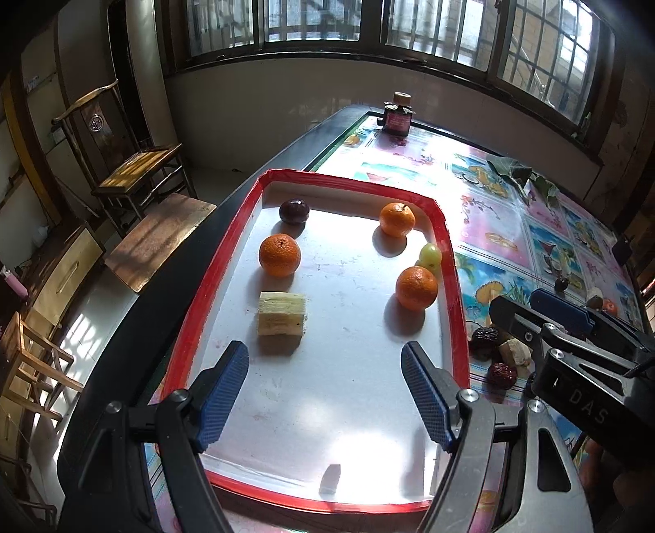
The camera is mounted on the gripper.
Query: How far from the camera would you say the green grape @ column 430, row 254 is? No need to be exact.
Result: The depth is 9 inches.
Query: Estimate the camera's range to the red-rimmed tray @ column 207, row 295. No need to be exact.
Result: 7 inches or so.
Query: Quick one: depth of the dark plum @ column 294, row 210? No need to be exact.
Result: Depth: 10 inches.
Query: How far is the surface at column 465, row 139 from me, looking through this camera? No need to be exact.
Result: It's about 18 inches away.
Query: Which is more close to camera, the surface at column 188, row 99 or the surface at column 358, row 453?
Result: The surface at column 358, row 453, by the look of it.
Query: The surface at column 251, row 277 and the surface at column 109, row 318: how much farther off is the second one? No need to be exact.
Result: Just about 28 inches.
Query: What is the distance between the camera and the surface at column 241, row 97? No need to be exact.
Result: I'd say 45 inches.
